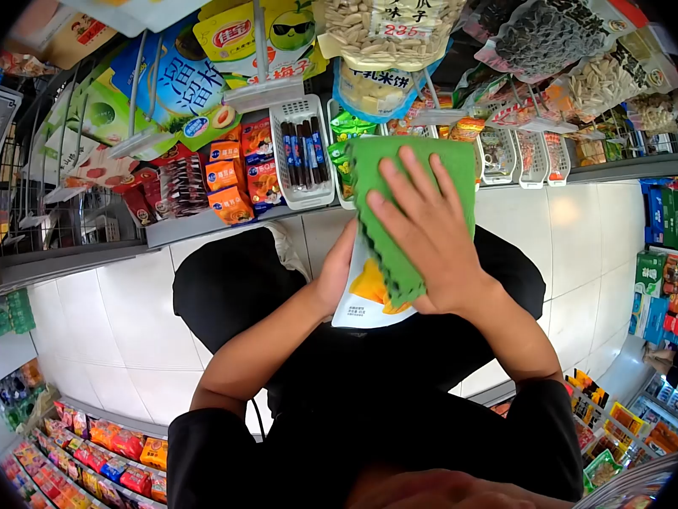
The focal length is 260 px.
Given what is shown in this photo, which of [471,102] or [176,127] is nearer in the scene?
[176,127]

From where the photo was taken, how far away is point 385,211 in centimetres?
20.0

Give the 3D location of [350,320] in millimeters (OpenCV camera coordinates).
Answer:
(13, 72, 280)

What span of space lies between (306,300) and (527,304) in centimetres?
29.9

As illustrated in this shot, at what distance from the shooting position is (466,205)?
0.245 metres

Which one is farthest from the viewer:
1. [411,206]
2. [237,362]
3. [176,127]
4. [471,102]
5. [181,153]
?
[181,153]

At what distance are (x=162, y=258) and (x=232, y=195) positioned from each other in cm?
47.2

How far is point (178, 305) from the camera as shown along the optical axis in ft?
1.026

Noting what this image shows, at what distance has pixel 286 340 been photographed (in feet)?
0.952

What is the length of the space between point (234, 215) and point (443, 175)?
548mm

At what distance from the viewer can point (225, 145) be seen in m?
0.603

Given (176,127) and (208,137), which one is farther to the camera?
(208,137)

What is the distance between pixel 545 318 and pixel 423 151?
1.107 m

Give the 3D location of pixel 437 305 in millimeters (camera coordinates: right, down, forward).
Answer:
(93, 47, 229)

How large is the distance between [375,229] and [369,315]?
119mm

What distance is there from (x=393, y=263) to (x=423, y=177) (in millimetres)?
78

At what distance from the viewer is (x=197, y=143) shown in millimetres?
379

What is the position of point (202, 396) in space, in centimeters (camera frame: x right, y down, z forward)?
(-18.8, 19.5, 28.3)

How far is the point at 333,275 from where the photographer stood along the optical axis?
24.2 cm

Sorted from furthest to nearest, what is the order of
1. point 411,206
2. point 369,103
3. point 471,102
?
point 369,103 → point 471,102 → point 411,206

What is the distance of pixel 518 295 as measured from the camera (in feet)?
0.949

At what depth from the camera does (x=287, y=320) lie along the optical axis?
0.287m

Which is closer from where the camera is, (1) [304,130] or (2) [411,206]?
(2) [411,206]
